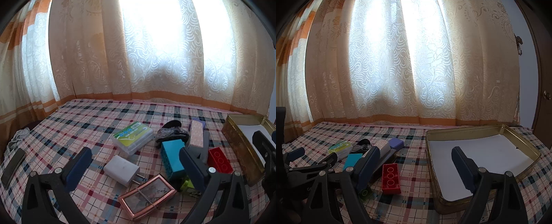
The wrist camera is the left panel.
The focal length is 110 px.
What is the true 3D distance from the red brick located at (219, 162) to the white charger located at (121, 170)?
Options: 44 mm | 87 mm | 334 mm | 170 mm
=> 170 mm
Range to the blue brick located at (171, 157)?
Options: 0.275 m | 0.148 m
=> 0.148 m
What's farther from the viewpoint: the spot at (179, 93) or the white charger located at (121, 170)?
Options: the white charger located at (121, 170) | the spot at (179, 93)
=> the spot at (179, 93)
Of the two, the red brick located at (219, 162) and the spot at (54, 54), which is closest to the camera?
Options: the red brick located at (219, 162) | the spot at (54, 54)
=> the red brick located at (219, 162)
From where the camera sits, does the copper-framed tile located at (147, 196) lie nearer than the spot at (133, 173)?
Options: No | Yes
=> Yes
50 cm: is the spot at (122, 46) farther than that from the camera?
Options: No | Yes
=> No
